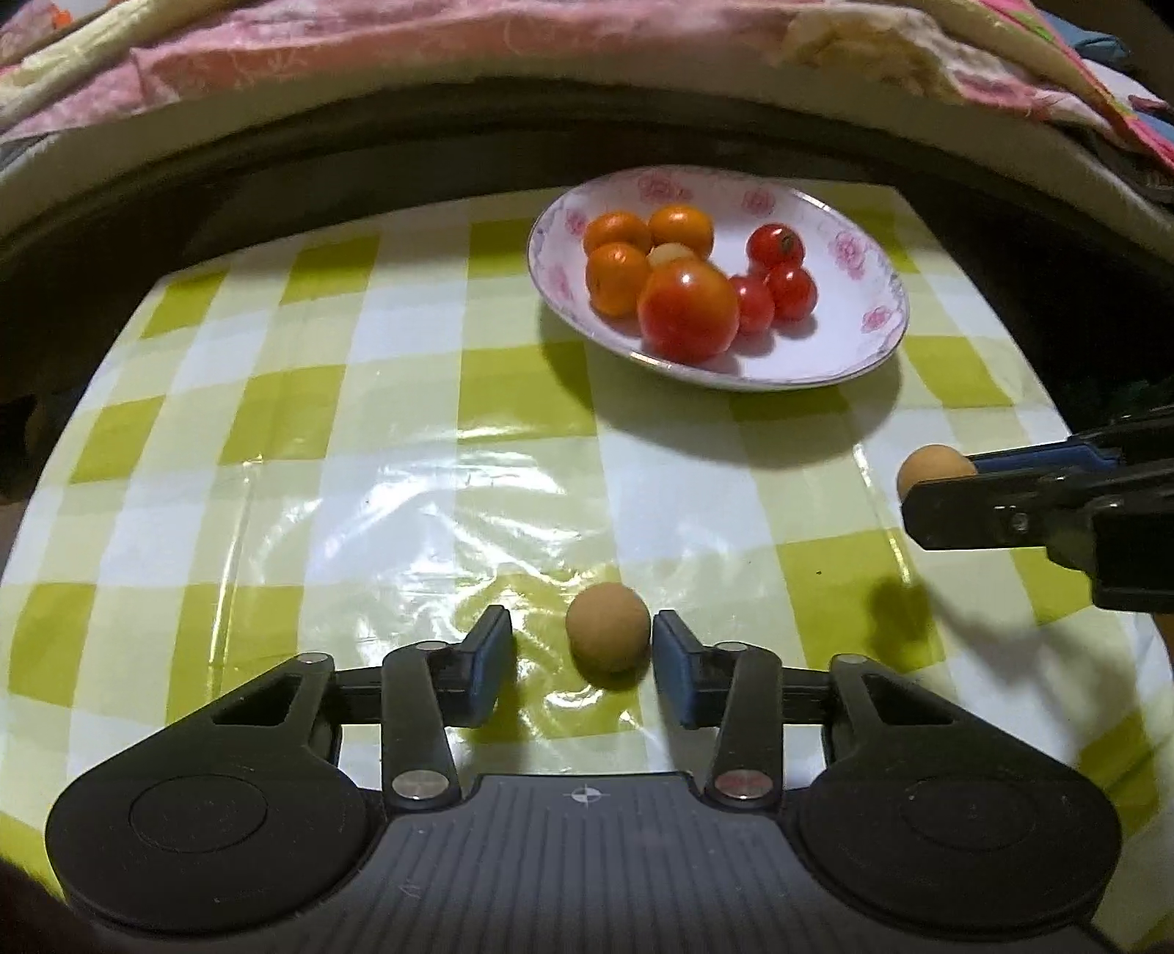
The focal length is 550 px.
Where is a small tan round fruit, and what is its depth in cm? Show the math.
Position in the image: (607, 637)
Edge pixels: (608, 582), (608, 673)
Size in pixels = 673 − 582 = 91 px
True size ≈ 2.8 cm
Depth = focal length × true size ÷ size in pixels = 550 × 2.8 ÷ 91 = 16.9 cm
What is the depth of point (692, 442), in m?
0.219
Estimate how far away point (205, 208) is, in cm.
27.7
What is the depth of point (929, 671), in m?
0.165
